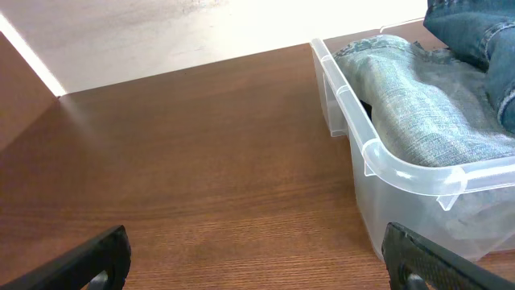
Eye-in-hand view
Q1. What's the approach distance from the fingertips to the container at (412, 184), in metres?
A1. 0.028 m

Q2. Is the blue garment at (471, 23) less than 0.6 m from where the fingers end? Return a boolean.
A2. true

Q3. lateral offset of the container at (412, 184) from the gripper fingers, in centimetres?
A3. right: 7.1 cm

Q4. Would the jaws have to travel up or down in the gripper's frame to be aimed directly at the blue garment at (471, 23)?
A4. up

